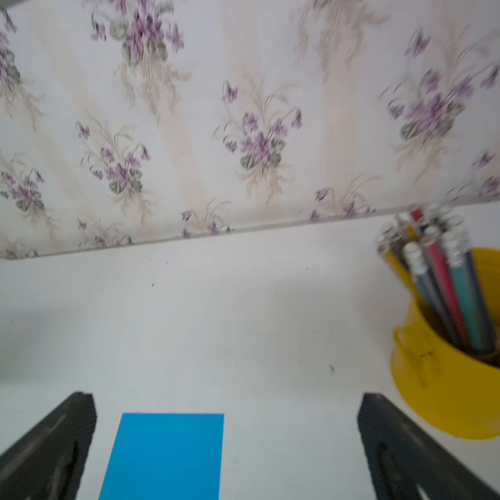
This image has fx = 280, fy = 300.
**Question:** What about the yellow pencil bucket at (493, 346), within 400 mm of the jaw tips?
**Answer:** yep

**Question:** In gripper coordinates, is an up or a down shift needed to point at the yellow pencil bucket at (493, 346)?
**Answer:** down

